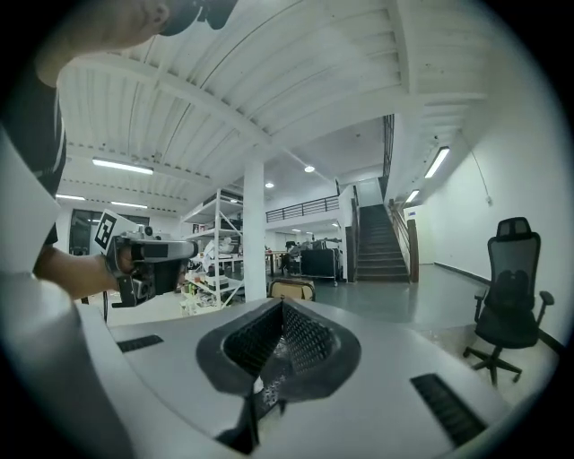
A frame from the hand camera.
the point at x=405, y=196 range from camera: 385 cm
depth reading for the point at x=253, y=168: 211 cm
farther item, the point at x=402, y=288 vs the point at x=184, y=197: the point at x=184, y=197
